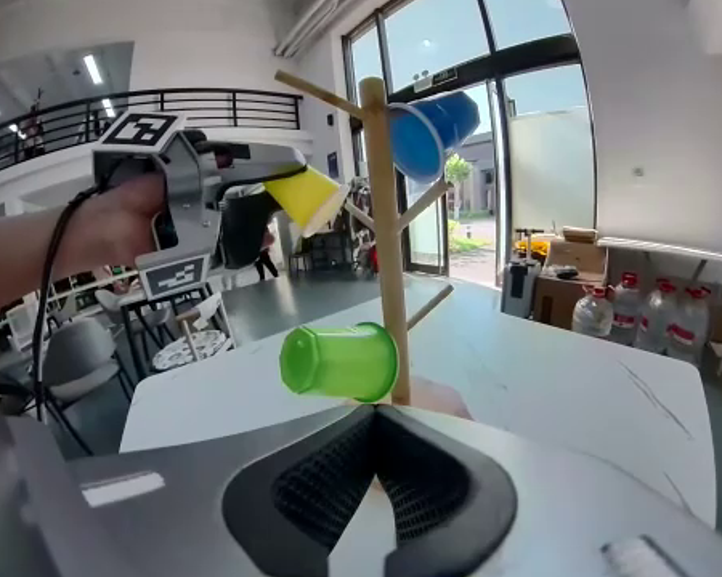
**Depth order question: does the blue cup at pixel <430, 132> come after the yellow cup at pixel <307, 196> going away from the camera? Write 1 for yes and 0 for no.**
0

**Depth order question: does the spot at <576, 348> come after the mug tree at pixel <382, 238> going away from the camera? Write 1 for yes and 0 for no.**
1

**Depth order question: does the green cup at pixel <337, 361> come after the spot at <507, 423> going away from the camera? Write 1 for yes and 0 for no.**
0

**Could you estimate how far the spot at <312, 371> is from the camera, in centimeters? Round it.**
The spot at <312, 371> sits about 16cm away.

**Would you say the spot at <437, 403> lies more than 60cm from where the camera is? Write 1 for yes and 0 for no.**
0

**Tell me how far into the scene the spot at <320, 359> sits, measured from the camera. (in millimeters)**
Roughly 159mm from the viewpoint.

